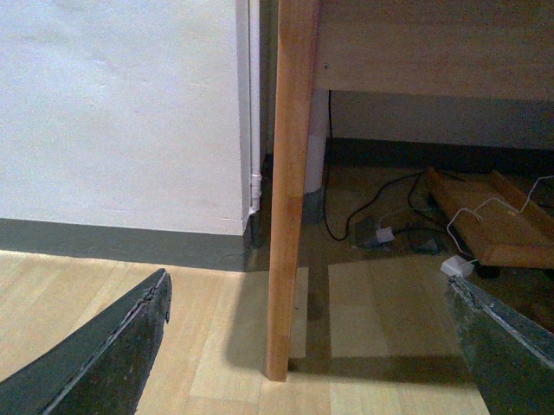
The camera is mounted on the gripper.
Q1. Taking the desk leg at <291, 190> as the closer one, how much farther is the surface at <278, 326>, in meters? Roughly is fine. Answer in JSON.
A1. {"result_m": 0.13}

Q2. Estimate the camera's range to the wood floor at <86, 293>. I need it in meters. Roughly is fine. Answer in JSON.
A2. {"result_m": 0.80}

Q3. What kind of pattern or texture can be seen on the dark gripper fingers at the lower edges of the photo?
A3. Fine ridges or lines

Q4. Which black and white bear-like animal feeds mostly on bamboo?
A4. Giant panda

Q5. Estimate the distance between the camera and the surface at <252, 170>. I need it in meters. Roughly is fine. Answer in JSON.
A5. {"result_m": 0.81}

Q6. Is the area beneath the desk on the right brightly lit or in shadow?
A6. In shadow

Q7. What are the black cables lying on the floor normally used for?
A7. Carrying power or data

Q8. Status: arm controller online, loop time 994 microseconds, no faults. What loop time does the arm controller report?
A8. 994 microseconds

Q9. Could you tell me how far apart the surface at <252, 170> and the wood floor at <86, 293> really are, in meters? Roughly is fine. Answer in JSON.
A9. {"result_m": 0.48}

